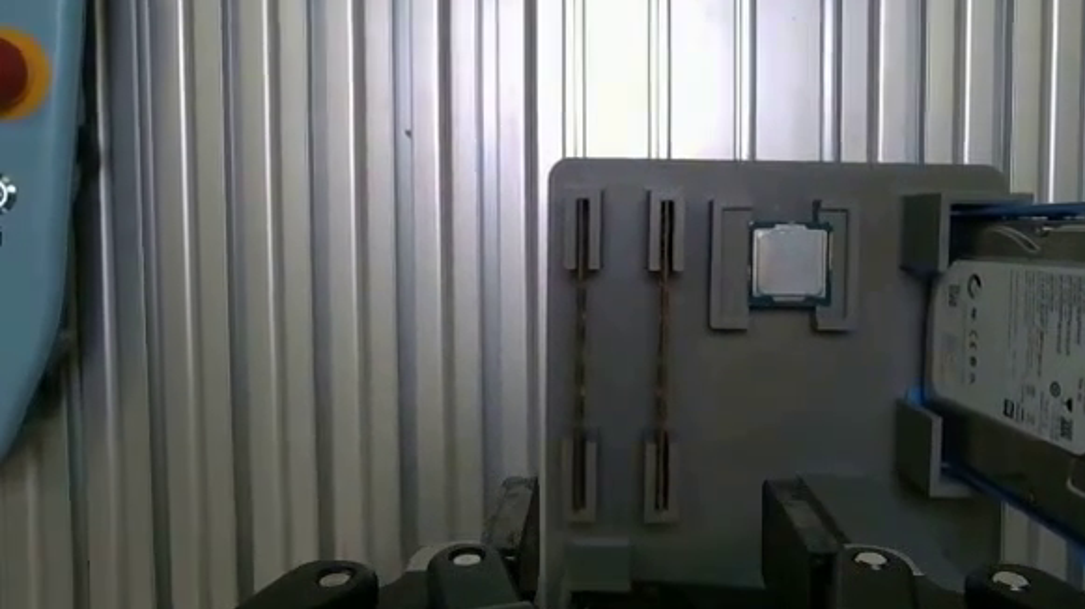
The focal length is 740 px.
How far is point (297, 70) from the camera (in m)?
0.34
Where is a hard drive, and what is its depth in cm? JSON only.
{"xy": [1059, 359], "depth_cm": 23.8}
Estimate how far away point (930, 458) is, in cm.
30.1
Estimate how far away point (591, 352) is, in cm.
33.5
